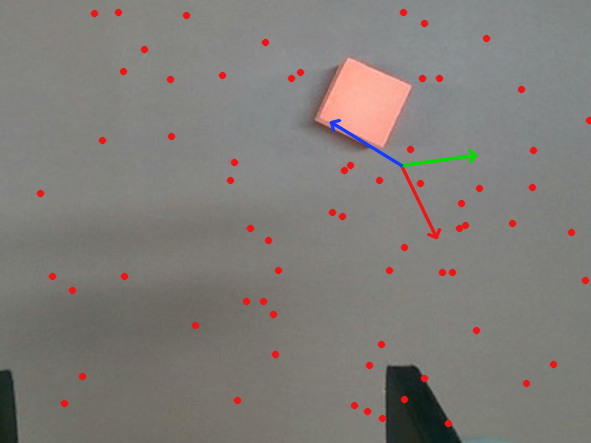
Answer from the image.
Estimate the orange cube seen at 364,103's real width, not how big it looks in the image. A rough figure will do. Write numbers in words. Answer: Three inches
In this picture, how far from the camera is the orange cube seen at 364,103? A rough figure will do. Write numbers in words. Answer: Twenty-two inches
